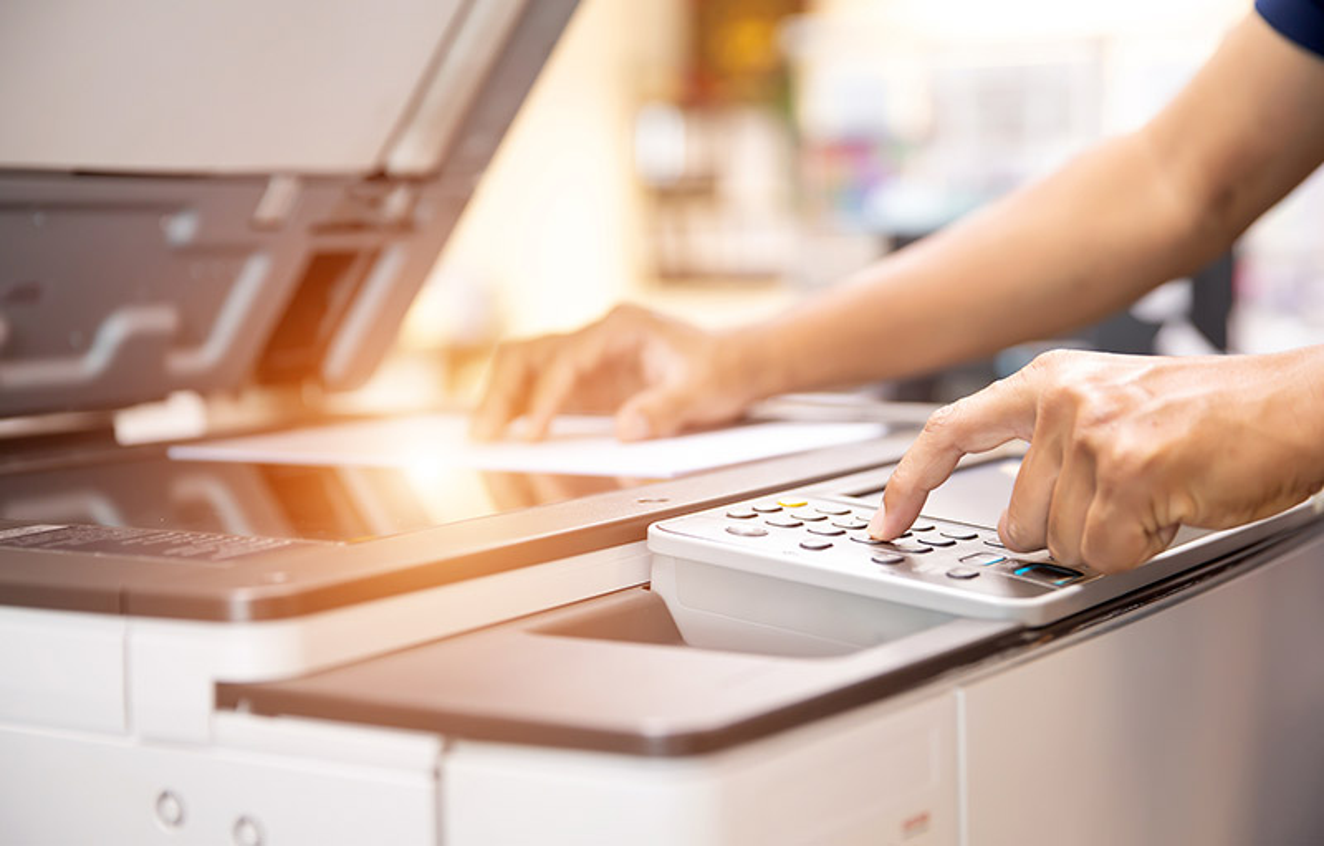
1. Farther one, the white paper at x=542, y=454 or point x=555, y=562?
The white paper at x=542, y=454.
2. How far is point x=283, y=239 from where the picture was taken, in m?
About 1.021 m.
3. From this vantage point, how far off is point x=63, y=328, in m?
About 0.980 m.
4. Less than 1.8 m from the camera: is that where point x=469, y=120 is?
Yes.
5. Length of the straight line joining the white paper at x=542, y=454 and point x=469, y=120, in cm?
About 19.3 cm.
